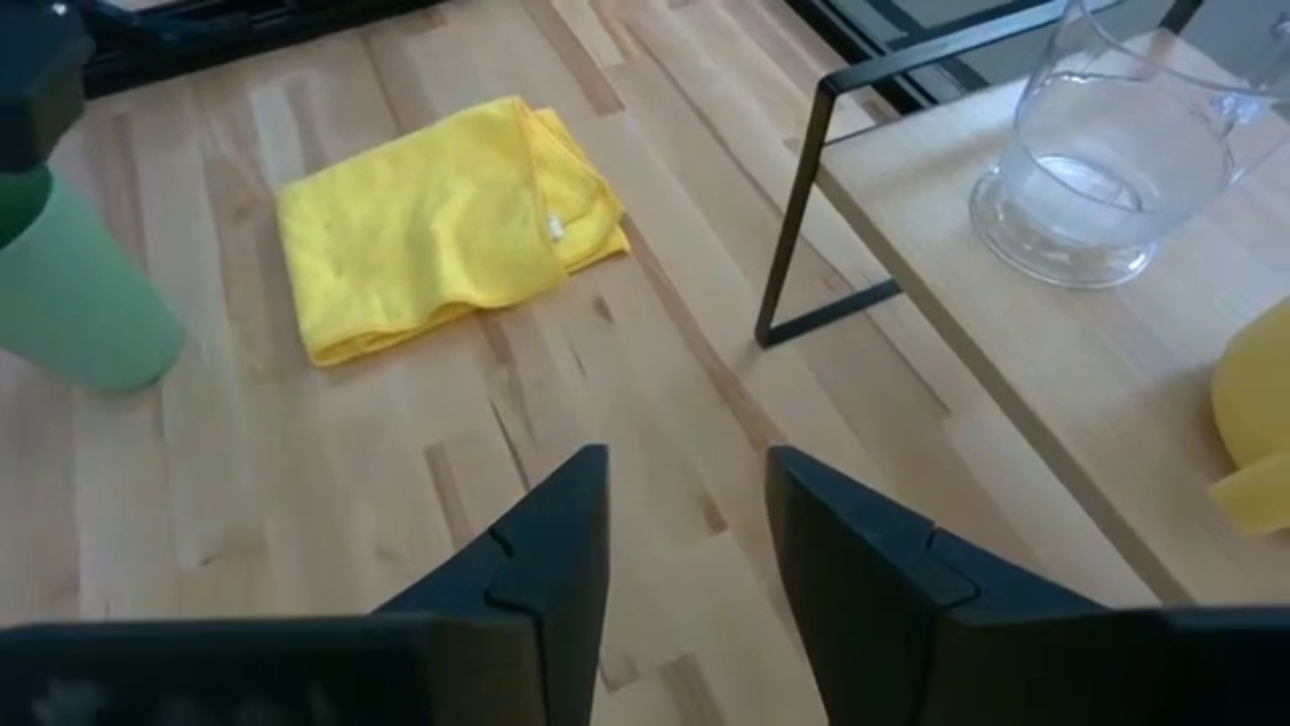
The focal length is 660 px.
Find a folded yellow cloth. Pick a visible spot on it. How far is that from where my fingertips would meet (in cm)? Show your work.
Where the fingertips would meet: at (706, 473), depth ≈ 10.9 cm
Folded yellow cloth: at (446, 224), depth ≈ 43.0 cm
Ahead = object depth - fingertip depth = 43.0 - 10.9 = 32.1 cm
Right of the fingertips ≈ -13.9 cm
Down from the fingertips ≈ -10.8 cm
Total distance = sqrt(ahead^2 + right^2 + down^2) = sqrt(32.1^2 + (-13.9)^2 + (-10.8)^2) = 36.6 cm
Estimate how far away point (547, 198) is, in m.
0.449
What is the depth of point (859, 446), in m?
0.363
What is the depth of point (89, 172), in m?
0.487
